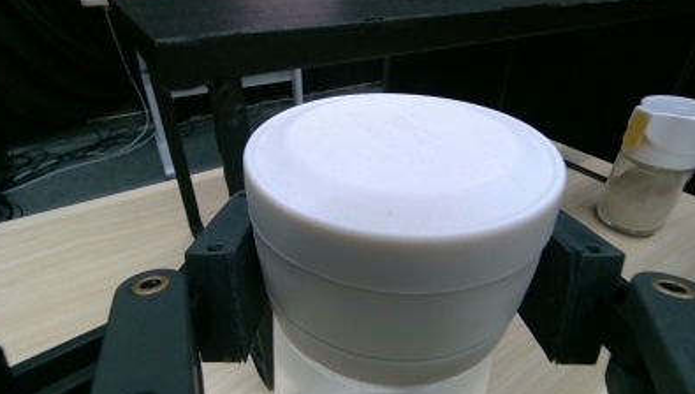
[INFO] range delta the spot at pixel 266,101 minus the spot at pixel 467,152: 87 inches
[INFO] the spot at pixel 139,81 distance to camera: 74 inches
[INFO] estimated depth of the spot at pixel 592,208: 17 inches
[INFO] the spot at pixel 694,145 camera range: 13 inches
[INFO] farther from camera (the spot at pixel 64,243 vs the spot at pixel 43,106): the spot at pixel 43,106
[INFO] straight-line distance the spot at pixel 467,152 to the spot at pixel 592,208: 18 inches
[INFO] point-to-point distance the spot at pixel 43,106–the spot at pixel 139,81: 17 inches
